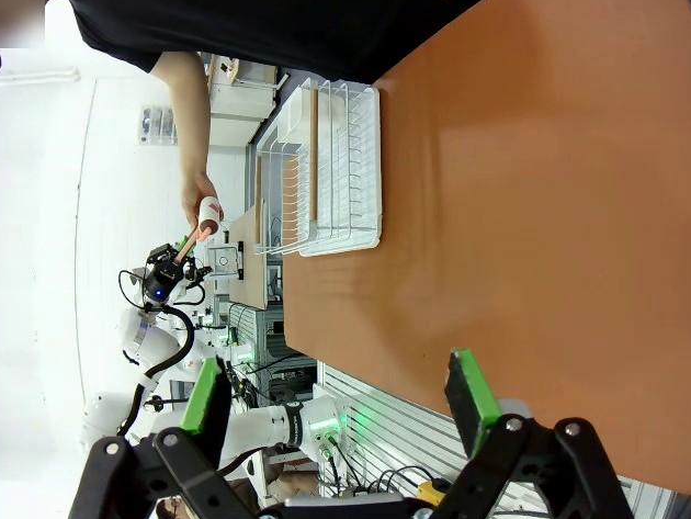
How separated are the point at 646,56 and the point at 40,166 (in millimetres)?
4166

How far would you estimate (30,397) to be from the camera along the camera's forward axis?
2661 mm

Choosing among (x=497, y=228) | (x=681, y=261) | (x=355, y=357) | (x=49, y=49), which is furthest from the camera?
(x=49, y=49)

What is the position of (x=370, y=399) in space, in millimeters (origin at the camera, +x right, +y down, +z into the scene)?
(61, 347, 941)

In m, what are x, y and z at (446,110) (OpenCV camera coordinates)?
(0.160, -0.236, 0.586)

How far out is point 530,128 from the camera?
43.6 centimetres

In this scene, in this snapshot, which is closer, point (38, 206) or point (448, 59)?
point (448, 59)

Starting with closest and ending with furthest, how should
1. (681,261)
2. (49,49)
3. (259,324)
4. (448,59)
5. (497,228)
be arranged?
(681,261) → (497,228) → (448,59) → (259,324) → (49,49)

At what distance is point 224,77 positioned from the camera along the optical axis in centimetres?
333.5

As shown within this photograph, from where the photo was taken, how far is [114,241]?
3.216m

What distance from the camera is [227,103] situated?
3.457m

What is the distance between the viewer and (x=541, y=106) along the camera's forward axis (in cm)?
41.8

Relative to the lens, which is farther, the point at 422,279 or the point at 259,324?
the point at 259,324

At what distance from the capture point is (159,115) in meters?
3.482

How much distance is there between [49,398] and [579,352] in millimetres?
3985

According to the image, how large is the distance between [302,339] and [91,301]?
112.63 inches

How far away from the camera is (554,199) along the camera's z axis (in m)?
0.407

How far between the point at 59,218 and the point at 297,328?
3073 millimetres

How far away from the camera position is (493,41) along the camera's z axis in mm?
482

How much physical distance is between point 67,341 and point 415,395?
3512mm

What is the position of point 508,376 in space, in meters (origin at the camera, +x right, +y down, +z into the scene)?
(0.206, 0.148, 0.459)

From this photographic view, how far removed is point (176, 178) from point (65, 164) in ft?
3.752
